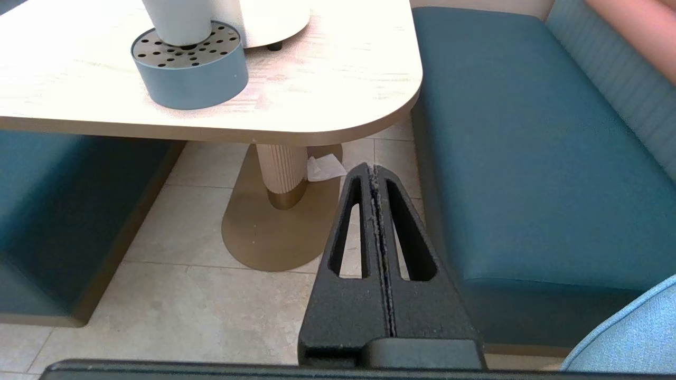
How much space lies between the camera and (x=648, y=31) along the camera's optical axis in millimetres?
769

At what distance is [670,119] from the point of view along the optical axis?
2.610 ft

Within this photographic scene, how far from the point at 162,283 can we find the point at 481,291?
2.942ft

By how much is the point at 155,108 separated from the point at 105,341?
86.0 cm

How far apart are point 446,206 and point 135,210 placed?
3.148 ft

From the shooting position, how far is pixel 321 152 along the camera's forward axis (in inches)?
51.68

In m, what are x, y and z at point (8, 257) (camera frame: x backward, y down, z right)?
(-0.664, 0.132, -0.660)

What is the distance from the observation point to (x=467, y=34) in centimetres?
117.7

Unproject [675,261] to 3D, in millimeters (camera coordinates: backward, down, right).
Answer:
(-607, 128, 612)

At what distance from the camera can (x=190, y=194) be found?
124.3 centimetres

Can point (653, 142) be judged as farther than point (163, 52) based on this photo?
Yes

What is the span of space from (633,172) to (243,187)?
45.55 inches

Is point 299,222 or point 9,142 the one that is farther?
point 299,222

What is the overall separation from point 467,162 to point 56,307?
3.455 ft

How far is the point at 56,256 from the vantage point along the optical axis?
0.78 meters

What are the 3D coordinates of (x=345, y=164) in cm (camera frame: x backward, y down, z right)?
(-140.0, -11.0, 2.2)

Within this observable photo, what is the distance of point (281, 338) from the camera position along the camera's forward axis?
938 mm

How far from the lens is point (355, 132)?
0.36m

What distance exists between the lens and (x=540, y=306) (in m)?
0.65

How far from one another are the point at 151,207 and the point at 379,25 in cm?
104.2

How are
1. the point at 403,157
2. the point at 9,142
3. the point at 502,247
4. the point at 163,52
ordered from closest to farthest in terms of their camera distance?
the point at 163,52 < the point at 502,247 < the point at 9,142 < the point at 403,157

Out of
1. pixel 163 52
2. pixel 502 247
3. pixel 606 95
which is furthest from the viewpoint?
pixel 606 95
